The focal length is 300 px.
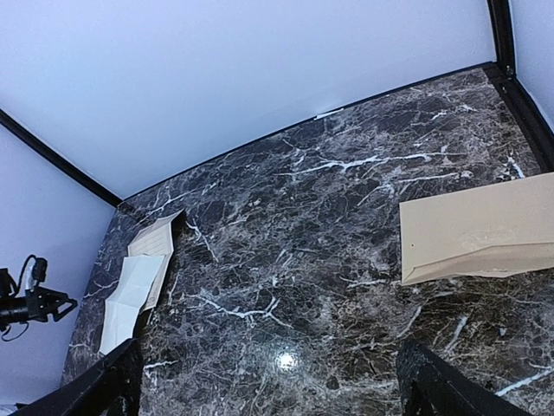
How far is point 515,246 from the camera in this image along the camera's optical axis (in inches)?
9.58

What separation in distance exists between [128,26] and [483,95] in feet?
2.103

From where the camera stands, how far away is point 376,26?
1.347ft

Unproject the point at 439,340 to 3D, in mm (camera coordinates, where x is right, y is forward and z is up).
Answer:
(176, 253, -136)

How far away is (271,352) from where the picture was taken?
0.358 m

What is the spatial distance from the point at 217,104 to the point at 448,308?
1.840ft

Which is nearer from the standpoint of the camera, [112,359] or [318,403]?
[112,359]

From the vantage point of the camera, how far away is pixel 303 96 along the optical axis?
1.831ft

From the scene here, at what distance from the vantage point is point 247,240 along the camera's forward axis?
49.4 centimetres

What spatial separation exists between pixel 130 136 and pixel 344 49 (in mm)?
571

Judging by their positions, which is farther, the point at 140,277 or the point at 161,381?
the point at 140,277

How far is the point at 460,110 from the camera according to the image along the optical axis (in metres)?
0.377

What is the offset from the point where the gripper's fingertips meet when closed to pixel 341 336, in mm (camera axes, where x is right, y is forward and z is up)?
(84, 225, -97)

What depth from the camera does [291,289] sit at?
395 mm

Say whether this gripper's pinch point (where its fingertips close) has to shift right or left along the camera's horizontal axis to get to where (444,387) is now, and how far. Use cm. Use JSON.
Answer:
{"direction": "right", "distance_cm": 4.8}

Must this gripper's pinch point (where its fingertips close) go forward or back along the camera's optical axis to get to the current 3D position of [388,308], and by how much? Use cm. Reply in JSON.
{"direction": "forward", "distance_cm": 21.2}

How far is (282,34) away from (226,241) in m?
0.380

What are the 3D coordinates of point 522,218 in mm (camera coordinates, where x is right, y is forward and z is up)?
(286, 251, -11)

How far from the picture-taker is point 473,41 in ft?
1.248

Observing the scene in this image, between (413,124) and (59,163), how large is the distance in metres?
1.018

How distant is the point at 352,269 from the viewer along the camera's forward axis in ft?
1.179

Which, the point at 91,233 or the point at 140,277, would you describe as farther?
the point at 91,233

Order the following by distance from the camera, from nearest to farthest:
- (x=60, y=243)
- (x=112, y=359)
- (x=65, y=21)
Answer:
(x=112, y=359)
(x=65, y=21)
(x=60, y=243)

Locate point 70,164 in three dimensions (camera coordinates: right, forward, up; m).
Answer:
(-0.680, 0.854, 0.152)

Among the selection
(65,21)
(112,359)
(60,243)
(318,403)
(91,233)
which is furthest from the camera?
(91,233)

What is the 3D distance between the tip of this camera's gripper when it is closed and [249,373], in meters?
0.313

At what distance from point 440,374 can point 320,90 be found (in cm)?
55.2
